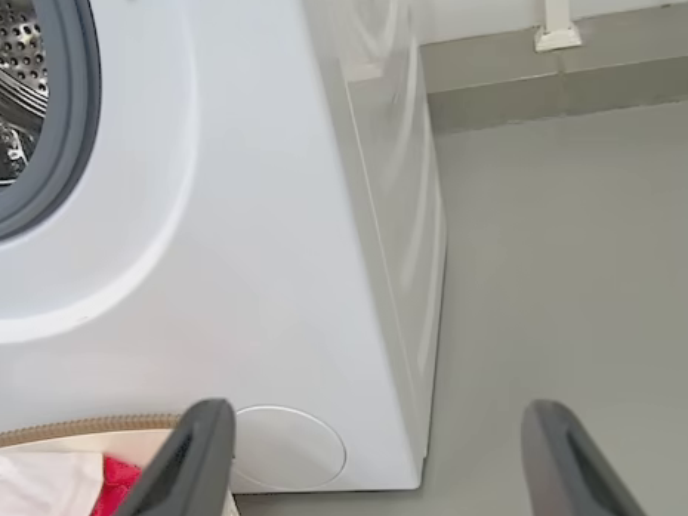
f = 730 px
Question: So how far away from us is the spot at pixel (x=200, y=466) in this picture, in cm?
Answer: Close to 9.0 cm.

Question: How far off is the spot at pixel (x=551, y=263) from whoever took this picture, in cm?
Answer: Around 92.5 cm.

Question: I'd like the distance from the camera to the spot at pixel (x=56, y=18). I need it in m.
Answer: I'd say 0.454 m.

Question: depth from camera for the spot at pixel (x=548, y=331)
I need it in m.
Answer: 0.813 m, roughly.

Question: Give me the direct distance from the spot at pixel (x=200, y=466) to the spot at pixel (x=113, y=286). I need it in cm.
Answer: Estimated: 49.2 cm.

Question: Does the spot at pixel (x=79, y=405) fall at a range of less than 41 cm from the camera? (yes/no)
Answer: No

